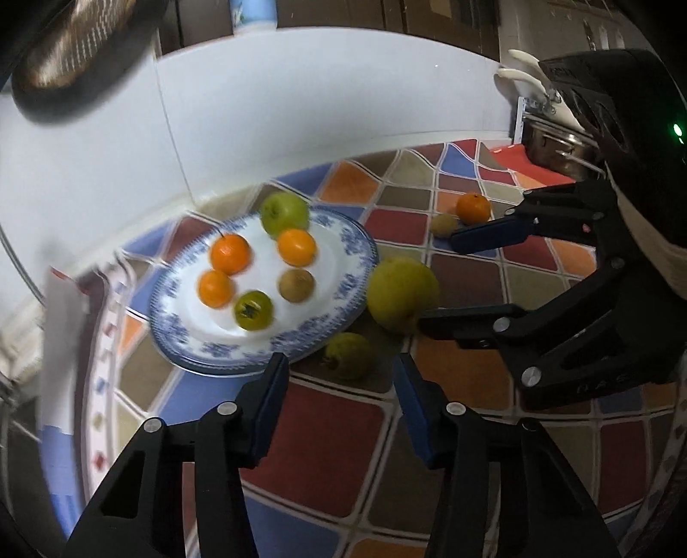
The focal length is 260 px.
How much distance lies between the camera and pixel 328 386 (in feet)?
0.506

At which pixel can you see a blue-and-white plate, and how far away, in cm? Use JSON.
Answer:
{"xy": [344, 296], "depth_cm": 19.2}

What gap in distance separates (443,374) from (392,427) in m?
0.047

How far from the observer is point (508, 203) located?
1.006 ft

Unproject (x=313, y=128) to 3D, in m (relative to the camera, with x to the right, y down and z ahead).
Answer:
(-0.036, -0.221, 0.309)

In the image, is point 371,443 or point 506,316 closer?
point 506,316

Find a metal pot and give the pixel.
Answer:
(554, 146)

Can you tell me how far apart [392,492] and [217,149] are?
36.7 cm

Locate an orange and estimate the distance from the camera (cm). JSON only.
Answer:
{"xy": [472, 207], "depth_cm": 24.9}

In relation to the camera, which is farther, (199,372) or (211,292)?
(211,292)

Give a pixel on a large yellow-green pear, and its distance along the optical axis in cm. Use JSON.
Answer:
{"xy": [402, 294], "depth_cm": 15.0}

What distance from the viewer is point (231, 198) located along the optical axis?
292mm

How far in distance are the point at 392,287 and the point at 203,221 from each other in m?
0.250

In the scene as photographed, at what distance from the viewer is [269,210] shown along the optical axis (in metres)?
0.246

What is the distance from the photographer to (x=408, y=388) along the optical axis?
0.091m

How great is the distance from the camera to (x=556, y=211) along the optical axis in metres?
0.104

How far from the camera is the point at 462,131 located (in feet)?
1.405

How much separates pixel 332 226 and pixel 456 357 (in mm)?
177

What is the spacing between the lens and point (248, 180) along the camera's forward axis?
300 mm

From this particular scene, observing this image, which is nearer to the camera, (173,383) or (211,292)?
(173,383)

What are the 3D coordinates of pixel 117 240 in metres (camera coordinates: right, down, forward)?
(-0.290, -0.067, 0.248)

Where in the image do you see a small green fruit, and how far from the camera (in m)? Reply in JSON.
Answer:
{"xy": [348, 355], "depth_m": 0.145}
